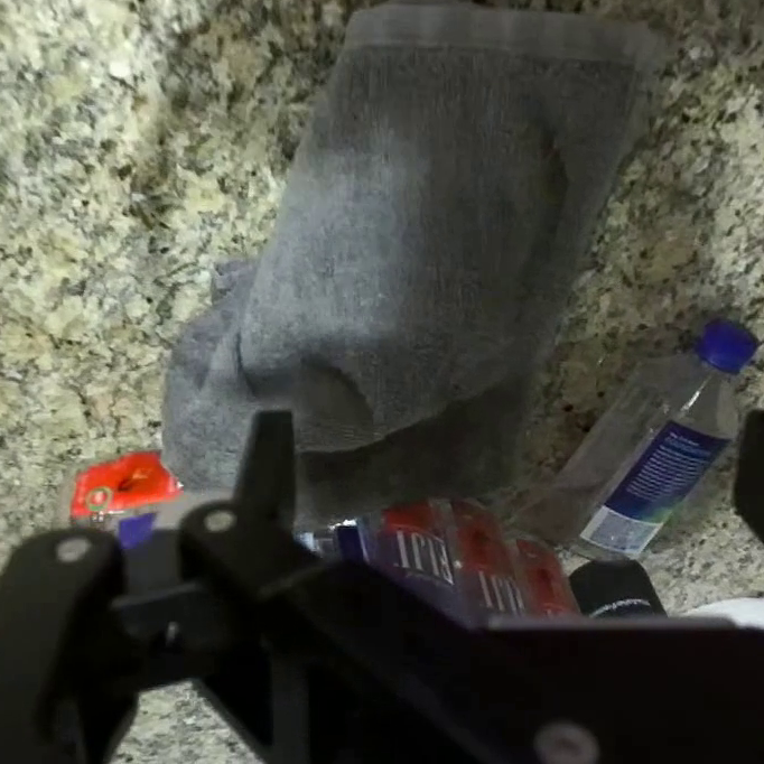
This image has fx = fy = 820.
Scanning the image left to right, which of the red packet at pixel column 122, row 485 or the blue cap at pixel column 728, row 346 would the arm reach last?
The blue cap.

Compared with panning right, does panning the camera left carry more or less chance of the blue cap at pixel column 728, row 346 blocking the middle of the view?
Less.

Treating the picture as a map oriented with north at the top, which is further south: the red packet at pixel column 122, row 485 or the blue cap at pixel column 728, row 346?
The red packet.

